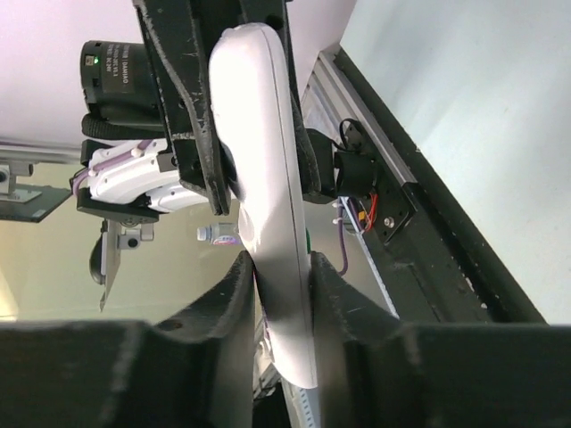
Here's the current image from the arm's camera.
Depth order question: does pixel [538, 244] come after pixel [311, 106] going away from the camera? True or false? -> false
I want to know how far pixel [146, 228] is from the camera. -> about 858 mm
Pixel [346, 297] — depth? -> about 92 mm
